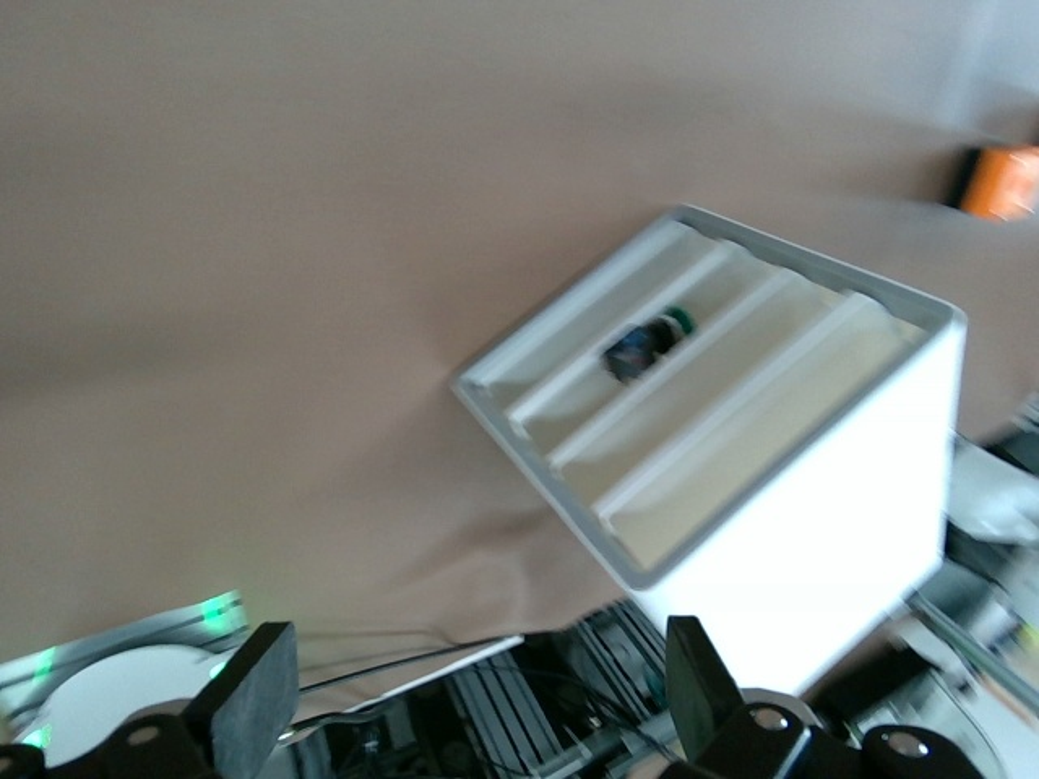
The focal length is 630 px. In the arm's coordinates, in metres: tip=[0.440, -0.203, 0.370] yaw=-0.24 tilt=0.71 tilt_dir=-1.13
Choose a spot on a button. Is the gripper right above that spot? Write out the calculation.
Button: at (650, 341)
Where the gripper would land: (245, 212)
Offset right in the image: about 0.272 m
Offset up in the image: about -0.125 m
Image right, in the arm's axes = (cos(yaw), sin(yaw)) = (cos(-0.24), sin(-0.24)) = (0.971, -0.238)
Image up, in the arm's axes = (-sin(yaw), cos(yaw)) = (0.238, 0.971)
Move = offset right * image right + offset up * image up = 0.272 * (0.971, -0.238) + (-0.125) * (0.238, 0.971) = (0.234, -0.186) m
Goal = tip + move = (0.440, -0.203) + (0.234, -0.186) = (0.674, -0.389) m
Length of the move = sqrt(0.234^2 + (-0.186)^2) = 0.299 m
Lined up (within 0.02 m)? 0.299 >= 0.02, so no
